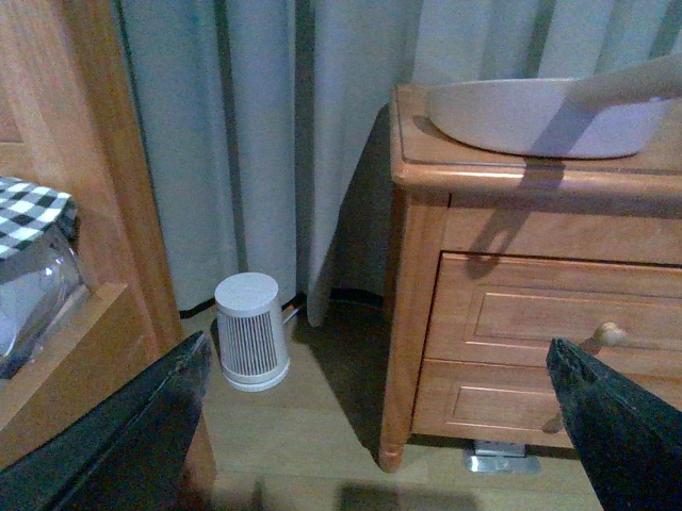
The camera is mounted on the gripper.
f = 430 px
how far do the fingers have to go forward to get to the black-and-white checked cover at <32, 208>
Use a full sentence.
Along the tool axis, the black-and-white checked cover at <32, 208> sits beyond the tool tip by 20.1 centimeters.
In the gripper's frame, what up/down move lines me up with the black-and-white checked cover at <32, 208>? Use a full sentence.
The gripper's vertical error to the black-and-white checked cover at <32, 208>, expressed in its own frame, is 4.8 centimeters down.
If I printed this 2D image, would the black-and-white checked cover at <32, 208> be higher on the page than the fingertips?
Yes.
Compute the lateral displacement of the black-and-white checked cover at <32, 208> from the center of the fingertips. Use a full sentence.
The TCP must translate sideways to align with the black-and-white checked cover at <32, 208>, by 22.8 centimeters left.
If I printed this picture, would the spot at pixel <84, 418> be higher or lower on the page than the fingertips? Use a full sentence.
The spot at pixel <84, 418> is lower in the picture.
